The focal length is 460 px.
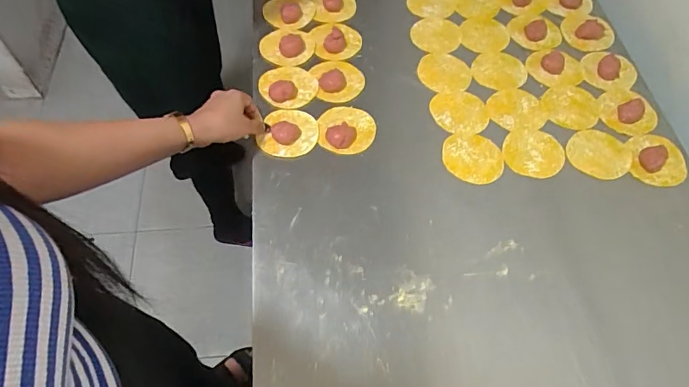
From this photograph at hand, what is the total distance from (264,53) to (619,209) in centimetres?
54.2

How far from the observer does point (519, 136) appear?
647mm

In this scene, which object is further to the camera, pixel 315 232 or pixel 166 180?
pixel 166 180

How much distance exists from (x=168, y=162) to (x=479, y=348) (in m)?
1.18

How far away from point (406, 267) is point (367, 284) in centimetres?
5.2

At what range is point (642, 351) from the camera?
1.687 feet

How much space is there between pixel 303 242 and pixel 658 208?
1.492ft

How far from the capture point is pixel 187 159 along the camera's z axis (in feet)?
4.58

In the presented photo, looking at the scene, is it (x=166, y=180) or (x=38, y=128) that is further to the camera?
(x=166, y=180)

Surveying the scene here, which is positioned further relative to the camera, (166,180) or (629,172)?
(166,180)

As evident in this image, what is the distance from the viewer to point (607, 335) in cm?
52.0

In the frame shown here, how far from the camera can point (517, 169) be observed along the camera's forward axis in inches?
24.55

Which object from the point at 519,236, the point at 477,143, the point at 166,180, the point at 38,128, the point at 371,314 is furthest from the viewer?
the point at 166,180

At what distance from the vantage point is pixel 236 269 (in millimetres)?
1335

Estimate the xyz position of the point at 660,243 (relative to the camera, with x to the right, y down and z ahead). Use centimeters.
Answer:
(38.6, 6.2, 57.5)

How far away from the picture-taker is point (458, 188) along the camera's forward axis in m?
0.61

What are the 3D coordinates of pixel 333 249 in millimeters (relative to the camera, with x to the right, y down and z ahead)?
(-14, 67, 552)

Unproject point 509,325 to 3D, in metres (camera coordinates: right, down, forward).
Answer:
(0.184, 0.147, 0.523)

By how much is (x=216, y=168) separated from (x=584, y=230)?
108.4 cm

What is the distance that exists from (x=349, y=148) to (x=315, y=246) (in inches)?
5.91

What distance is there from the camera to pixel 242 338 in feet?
4.08

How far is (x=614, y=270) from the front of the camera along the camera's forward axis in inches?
21.67

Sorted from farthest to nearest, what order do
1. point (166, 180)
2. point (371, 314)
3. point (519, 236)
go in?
point (166, 180), point (519, 236), point (371, 314)
